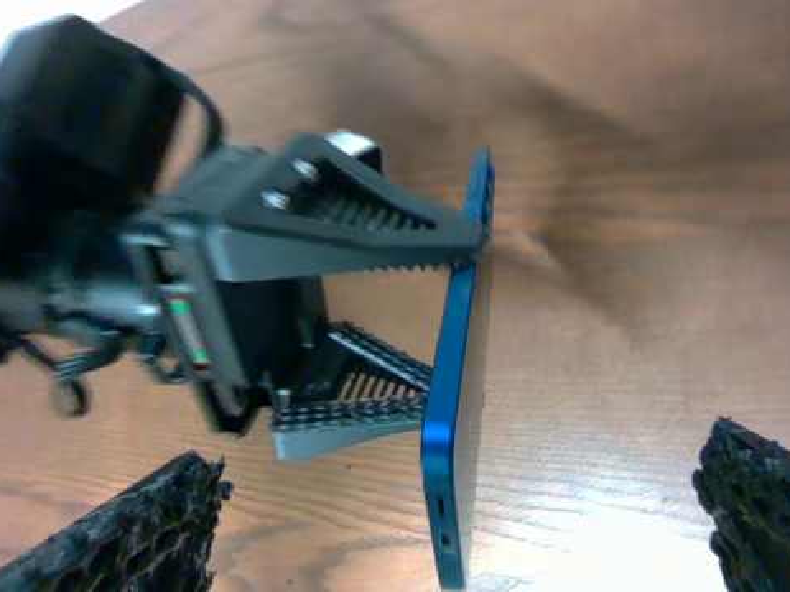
Q: the phone less than 1.1 cm from the end effector fingertips
Return a boolean.
A: False
